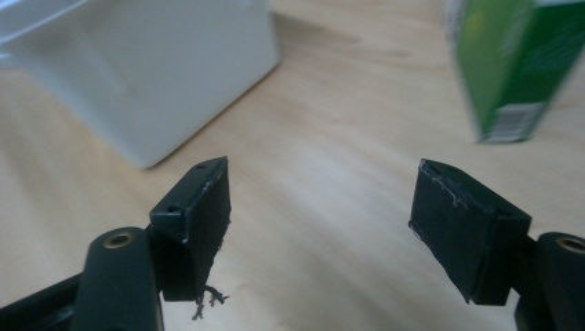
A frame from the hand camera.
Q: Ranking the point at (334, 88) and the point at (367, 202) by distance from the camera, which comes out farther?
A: point at (334, 88)
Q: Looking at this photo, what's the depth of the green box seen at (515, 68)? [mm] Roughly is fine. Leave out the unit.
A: 146
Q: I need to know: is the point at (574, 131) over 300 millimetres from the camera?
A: No
